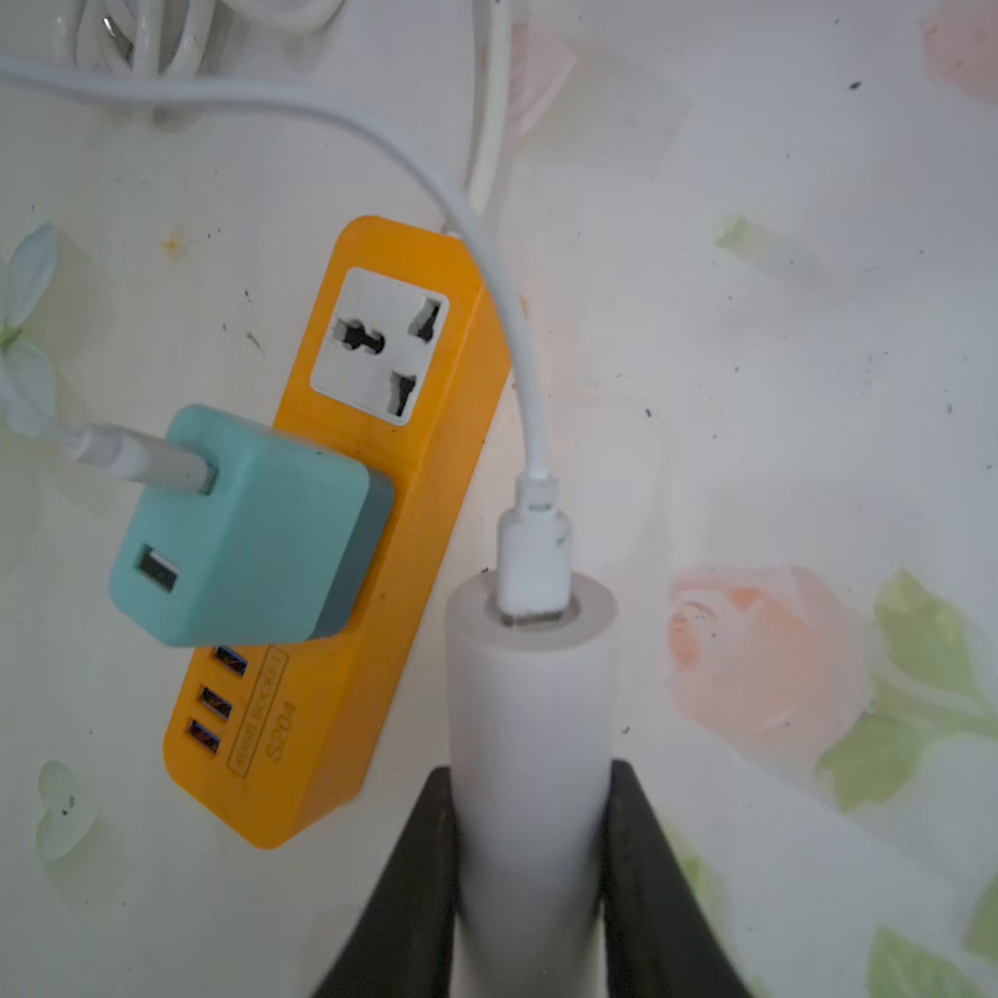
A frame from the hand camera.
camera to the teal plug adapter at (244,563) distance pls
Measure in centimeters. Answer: That's 10.9 cm.
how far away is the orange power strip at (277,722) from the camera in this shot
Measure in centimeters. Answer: Somewhere near 15.1 cm.
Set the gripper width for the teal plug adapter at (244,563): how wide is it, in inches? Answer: About 1.9 in, judging by the image.
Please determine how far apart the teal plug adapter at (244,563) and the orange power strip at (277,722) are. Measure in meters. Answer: The distance is about 0.063 m.
